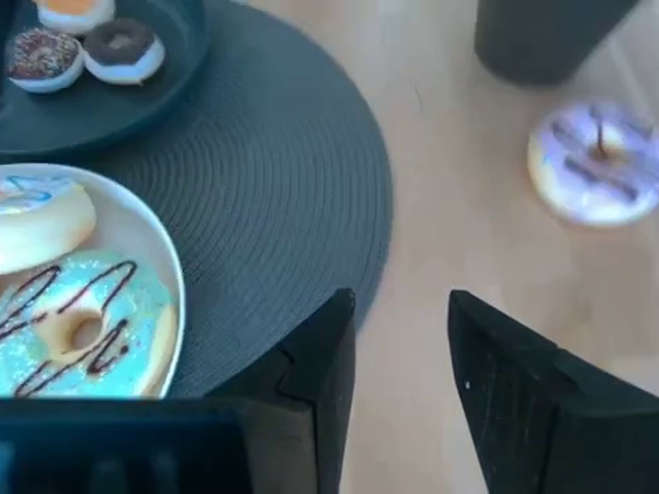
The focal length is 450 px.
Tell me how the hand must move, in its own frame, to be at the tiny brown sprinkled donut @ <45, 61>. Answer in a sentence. The fingertips need to go 0.213 metres to the left, 0.068 metres up and 0.217 metres forward.
